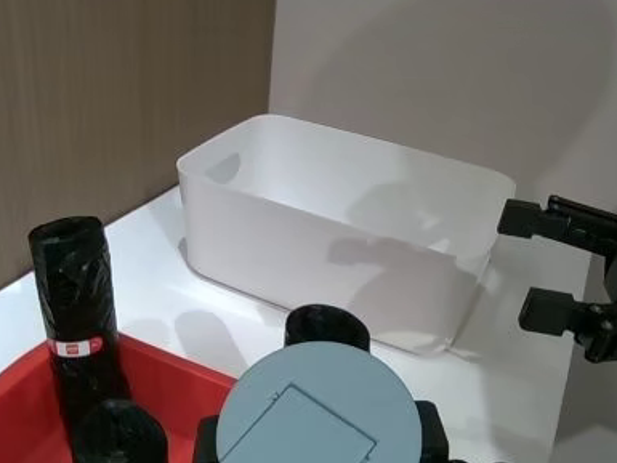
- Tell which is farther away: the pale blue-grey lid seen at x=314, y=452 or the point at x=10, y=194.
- The point at x=10, y=194
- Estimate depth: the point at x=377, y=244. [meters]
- 0.512 meters
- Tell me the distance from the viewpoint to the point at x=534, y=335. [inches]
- 23.9 inches
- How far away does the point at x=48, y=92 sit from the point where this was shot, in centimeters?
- 57.0 centimeters
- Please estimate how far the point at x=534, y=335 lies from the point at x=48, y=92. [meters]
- 0.508 meters
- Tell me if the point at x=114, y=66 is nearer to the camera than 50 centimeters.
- No
